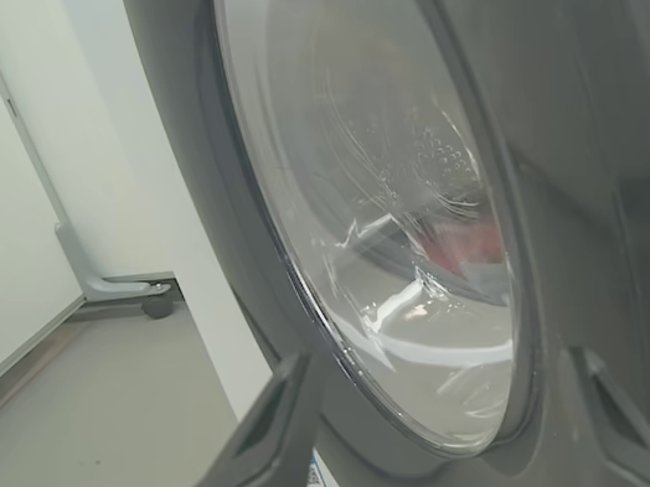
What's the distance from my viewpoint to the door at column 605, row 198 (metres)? The door at column 605, row 198 sits about 0.114 metres away.
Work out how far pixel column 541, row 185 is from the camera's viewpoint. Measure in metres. 0.125 metres from the camera.
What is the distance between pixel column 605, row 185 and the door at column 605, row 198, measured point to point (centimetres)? 0.3 centimetres or so.
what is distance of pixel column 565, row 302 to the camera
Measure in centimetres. 13.2 centimetres.
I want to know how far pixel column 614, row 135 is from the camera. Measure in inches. 4.3 inches from the camera.
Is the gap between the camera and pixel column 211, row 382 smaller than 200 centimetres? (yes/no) yes
